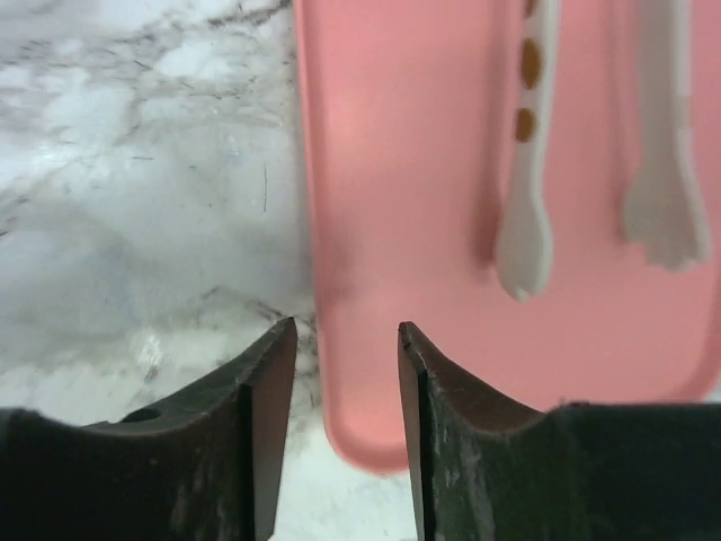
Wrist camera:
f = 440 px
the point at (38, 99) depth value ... 15.1 centimetres
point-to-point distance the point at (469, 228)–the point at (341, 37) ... 9.4 centimetres
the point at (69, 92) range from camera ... 15.3 centimetres
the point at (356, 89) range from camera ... 17.2 centimetres
